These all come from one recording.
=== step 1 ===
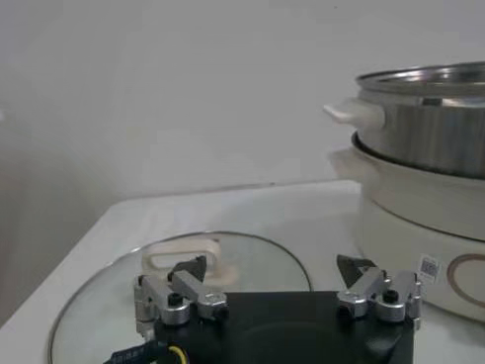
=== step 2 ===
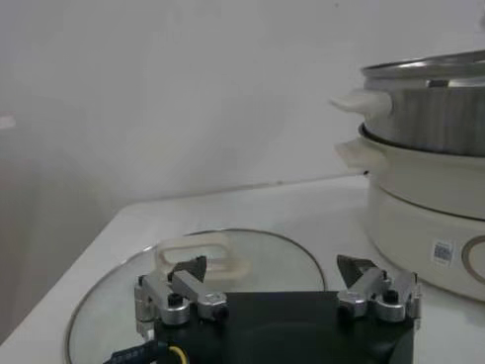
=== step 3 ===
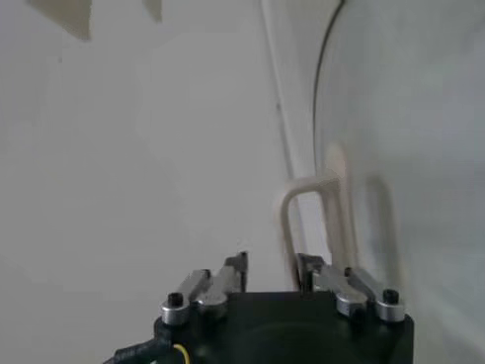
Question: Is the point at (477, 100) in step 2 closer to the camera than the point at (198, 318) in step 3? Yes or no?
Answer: No

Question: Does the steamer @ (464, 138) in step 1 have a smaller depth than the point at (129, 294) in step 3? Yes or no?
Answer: Yes

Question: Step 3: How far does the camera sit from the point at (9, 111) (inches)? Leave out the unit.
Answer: 19.9

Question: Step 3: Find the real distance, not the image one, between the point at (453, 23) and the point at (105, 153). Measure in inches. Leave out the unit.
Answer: 19.4

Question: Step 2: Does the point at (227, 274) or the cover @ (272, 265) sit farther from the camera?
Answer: cover @ (272, 265)

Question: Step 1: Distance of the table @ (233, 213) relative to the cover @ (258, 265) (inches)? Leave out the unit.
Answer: 6.6

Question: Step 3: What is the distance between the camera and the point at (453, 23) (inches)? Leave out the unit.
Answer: 4.7

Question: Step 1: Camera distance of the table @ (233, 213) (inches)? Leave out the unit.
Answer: 22.5

